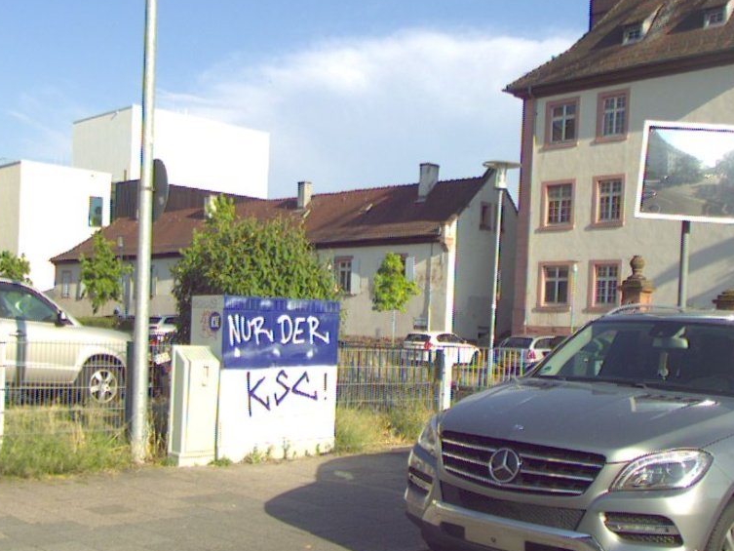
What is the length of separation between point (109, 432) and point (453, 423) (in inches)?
175

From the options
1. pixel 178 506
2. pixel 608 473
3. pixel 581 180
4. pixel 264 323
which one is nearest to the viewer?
pixel 608 473

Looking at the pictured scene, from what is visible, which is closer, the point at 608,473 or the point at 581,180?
the point at 608,473

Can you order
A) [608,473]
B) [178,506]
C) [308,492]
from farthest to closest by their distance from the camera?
[308,492] > [178,506] > [608,473]

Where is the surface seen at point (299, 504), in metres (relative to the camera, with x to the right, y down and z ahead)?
(-0.54, 1.74, 7.54)

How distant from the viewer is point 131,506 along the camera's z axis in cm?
694

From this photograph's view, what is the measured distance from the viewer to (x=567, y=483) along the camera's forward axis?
521 centimetres

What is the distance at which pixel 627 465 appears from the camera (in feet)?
16.7

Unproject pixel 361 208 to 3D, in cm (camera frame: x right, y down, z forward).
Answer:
(-48, -339, 5235)

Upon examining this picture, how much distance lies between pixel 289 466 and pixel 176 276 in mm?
5788

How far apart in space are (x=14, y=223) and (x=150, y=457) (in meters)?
72.7

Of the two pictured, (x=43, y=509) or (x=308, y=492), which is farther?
(x=308, y=492)

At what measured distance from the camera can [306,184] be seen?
56476 millimetres

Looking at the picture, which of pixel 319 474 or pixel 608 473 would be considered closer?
pixel 608 473

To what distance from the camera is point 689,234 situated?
127 ft

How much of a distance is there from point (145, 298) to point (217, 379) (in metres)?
1.02

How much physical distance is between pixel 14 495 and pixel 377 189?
153 ft

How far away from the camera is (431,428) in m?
6.39

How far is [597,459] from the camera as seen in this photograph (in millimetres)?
5179

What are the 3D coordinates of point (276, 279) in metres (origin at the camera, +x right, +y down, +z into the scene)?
(-1.24, 0.06, 12.93)

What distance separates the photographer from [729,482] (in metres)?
5.21

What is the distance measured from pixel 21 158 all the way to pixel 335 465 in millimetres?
72819

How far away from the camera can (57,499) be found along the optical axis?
7006mm
